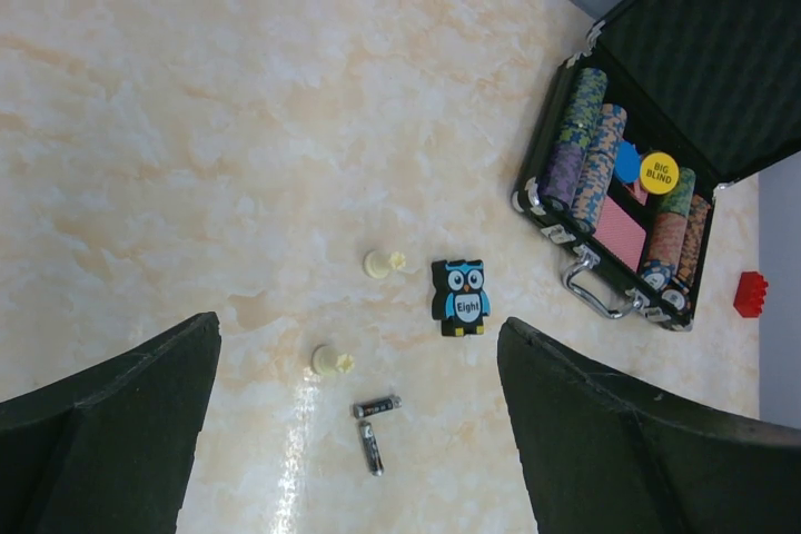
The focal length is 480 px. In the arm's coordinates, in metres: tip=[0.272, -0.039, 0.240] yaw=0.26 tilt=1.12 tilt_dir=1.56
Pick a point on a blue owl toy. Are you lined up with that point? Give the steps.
Blue owl toy: at (458, 305)
Going straight down, the gripper lands at: (205, 343)
Gap right in the image ~ 0.217 m
Gap up in the image ~ 0.035 m
Image right, in the arm's axes = (cos(yaw), sin(yaw)) = (cos(0.26), sin(0.26)) = (0.966, 0.257)
Image up, in the arm's axes = (-sin(yaw), cos(yaw)) = (-0.257, 0.966)
Move = gap right * image right + gap up * image up = 0.217 * (0.966, 0.257) + 0.035 * (-0.257, 0.966) = (0.201, 0.090) m
New position = tip + move = (0.272, -0.039) + (0.201, 0.090) = (0.473, 0.051) m
Length of the move = sqrt(0.201**2 + 0.090**2) = 0.220 m
Lined up (within 0.02 m)? 0.220 >= 0.02, so no
